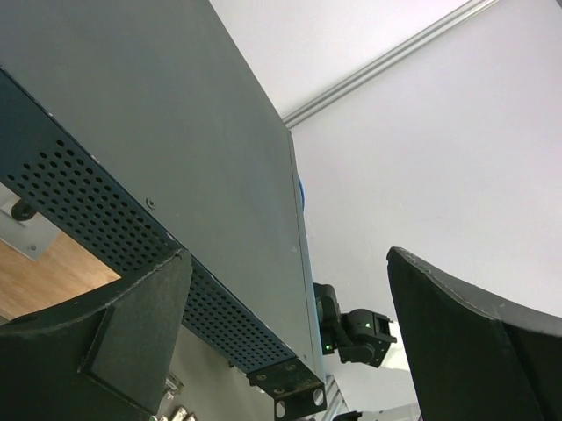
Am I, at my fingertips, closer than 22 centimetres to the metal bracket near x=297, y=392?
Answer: yep
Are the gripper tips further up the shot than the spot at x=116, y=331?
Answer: yep
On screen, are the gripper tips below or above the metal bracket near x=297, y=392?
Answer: above
